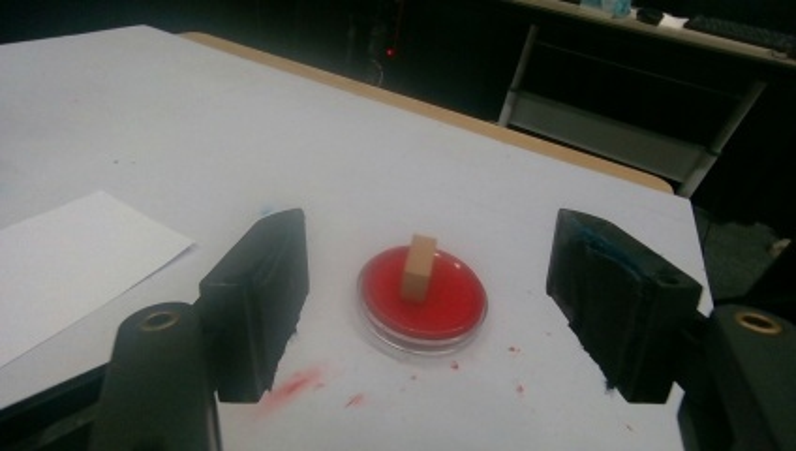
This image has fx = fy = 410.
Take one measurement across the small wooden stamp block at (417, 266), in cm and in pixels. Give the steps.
Physical span: about 4.1 cm
Opposite edges: (409, 301), (425, 236)
Apparent span = sqrt((425 - 409)^2 + (301 - 236)^2) = 67 px
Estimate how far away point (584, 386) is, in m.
0.226
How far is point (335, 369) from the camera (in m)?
0.211
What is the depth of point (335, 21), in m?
1.564
